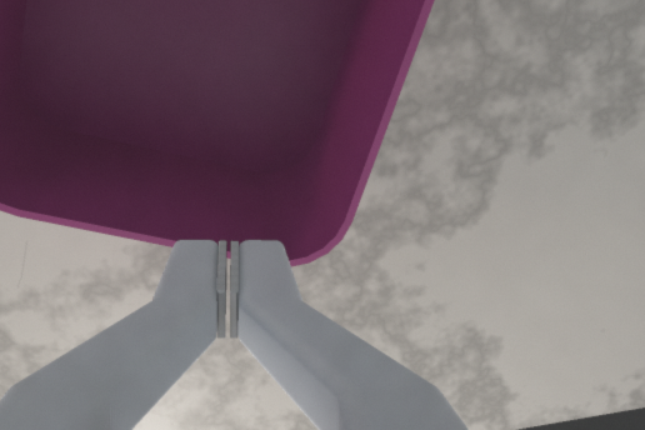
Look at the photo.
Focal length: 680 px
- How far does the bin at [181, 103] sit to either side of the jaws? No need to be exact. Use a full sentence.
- The lateral shift required before the jaws line up with the bin is 2 centimetres to the left.
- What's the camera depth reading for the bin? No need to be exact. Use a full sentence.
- The distance between the lens and the bin is 26 centimetres.
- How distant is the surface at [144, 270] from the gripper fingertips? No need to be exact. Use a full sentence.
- The Euclidean distance from the gripper fingertips to the surface at [144, 270] is 18 centimetres.
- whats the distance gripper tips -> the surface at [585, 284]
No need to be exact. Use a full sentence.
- From the fingertips, the distance to the surface at [585, 284] comes to 25 centimetres.
